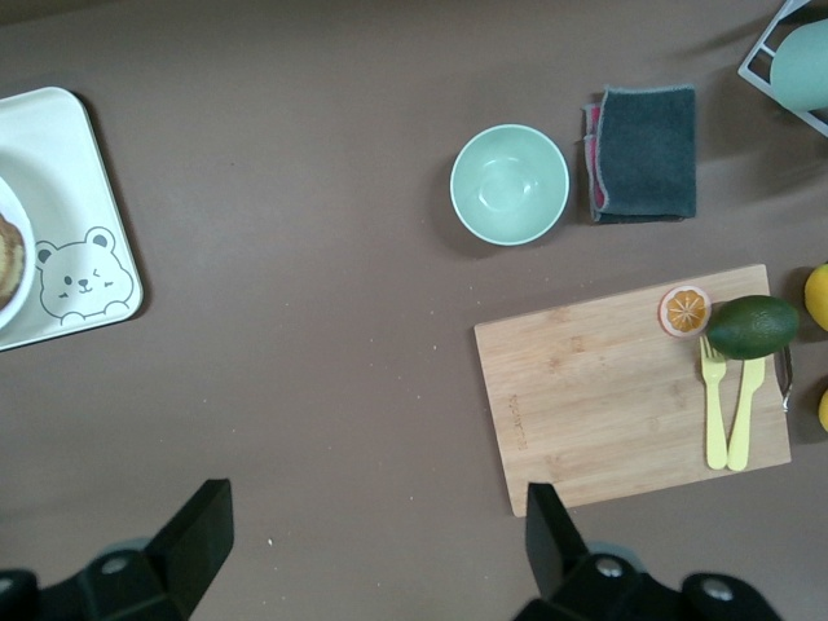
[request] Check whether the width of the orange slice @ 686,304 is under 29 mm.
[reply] No
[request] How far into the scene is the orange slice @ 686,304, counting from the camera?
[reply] About 550 mm
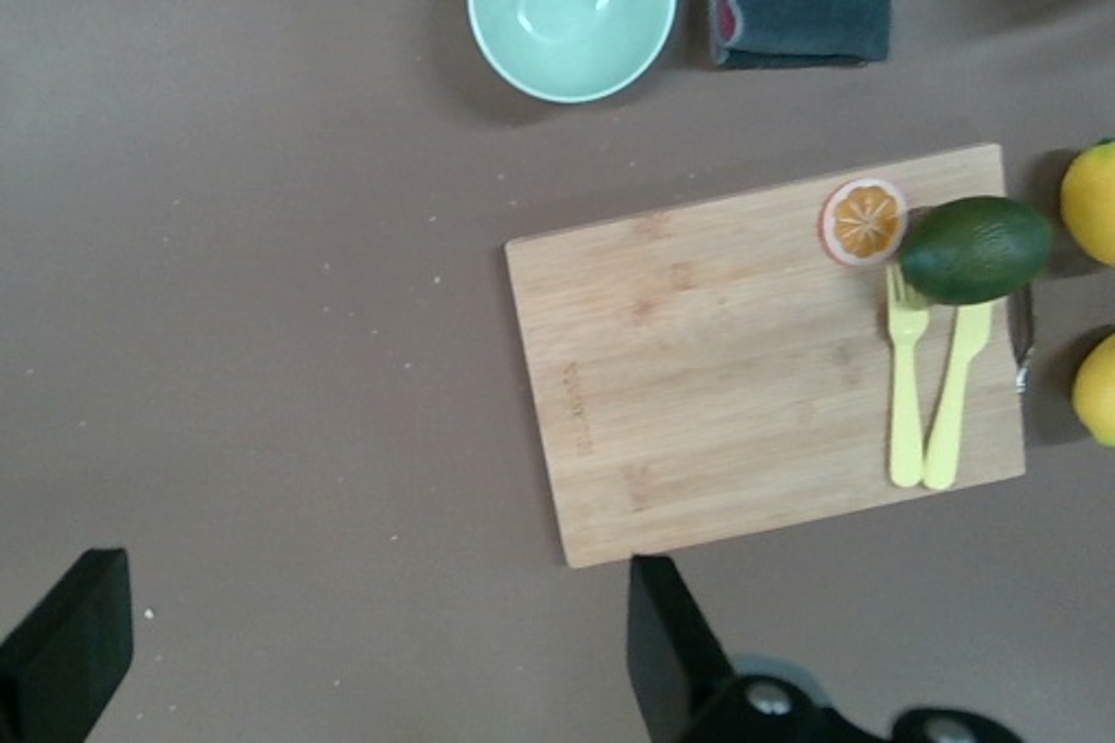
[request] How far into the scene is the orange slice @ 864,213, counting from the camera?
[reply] About 547 mm
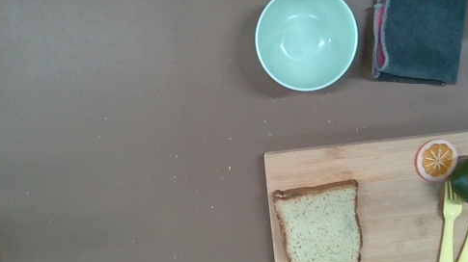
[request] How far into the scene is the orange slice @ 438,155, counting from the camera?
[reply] About 502 mm
